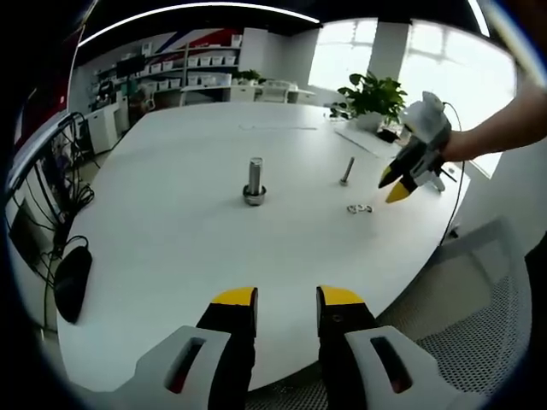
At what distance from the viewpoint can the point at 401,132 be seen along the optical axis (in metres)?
0.971

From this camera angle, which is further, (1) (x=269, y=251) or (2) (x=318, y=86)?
(2) (x=318, y=86)

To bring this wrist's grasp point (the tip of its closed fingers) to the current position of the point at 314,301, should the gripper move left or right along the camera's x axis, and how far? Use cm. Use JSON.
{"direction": "right", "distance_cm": 3.3}

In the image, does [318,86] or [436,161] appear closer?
[436,161]

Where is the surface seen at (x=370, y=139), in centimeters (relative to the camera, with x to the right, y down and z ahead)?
(39.6, -31.5, 72.8)

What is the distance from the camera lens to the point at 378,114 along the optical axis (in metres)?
0.792

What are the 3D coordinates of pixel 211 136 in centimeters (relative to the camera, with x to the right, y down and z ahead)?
(-21.1, -20.6, 46.2)

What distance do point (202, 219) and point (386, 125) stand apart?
1.127 m

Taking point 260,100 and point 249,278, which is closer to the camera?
point 249,278

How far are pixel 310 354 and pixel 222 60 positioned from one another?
5473 mm

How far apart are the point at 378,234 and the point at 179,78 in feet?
17.586

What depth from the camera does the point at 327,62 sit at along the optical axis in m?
2.891

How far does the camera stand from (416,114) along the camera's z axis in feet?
0.615

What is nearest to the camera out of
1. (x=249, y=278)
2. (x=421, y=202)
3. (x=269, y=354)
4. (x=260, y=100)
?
(x=269, y=354)

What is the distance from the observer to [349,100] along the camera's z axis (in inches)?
32.82

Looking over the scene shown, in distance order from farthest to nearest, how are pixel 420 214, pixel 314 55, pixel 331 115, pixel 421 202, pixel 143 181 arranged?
pixel 314 55 → pixel 331 115 → pixel 421 202 → pixel 420 214 → pixel 143 181

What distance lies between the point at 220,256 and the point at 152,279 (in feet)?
0.294

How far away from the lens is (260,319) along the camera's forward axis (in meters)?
0.149

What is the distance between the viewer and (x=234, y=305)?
82 millimetres

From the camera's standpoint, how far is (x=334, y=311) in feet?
0.259

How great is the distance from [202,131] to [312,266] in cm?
50.8

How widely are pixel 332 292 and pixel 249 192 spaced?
0.197m

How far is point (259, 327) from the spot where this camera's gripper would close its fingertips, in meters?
0.068

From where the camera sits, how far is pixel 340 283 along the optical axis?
19.1cm

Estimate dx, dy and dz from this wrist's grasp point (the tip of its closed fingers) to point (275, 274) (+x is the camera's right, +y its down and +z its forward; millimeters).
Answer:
(-8, 23, 66)

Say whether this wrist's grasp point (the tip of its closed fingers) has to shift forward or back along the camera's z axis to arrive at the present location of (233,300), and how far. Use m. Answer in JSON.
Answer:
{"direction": "back", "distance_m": 0.038}

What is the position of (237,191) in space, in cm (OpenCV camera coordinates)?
(-7.8, -2.6, 28.9)
